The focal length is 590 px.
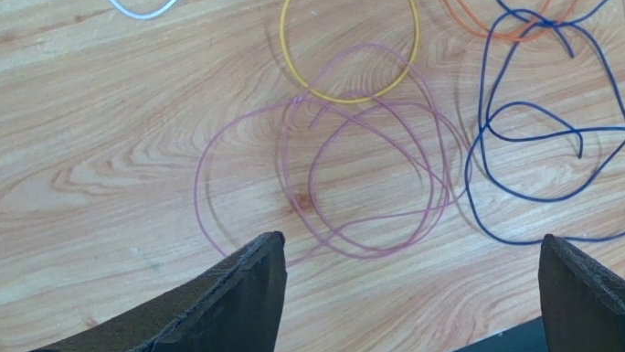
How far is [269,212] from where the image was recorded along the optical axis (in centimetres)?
35.2

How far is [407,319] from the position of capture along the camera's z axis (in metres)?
0.35

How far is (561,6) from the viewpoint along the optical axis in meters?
0.36

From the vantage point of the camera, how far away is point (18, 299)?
1.147 ft

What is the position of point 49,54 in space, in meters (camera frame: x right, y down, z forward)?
(-0.141, -0.066, 0.351)

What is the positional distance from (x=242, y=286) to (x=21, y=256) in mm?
276

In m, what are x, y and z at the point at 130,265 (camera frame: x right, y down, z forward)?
(-0.099, 0.050, 0.351)

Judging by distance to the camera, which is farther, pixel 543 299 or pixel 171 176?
pixel 171 176

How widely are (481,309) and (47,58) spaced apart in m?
0.29

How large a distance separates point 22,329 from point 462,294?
24.6 cm

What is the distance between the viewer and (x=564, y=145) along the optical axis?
356mm

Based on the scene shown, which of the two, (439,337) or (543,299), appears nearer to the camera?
(543,299)

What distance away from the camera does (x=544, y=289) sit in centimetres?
13.5

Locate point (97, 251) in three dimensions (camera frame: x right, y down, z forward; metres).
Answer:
(-0.116, 0.042, 0.351)

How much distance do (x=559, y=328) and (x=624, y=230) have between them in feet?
0.92

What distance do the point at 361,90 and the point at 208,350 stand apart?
271mm

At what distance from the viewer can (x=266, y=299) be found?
0.432 ft

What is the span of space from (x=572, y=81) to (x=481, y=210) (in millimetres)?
102

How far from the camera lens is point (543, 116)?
1.167ft

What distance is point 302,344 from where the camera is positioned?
13.85 inches
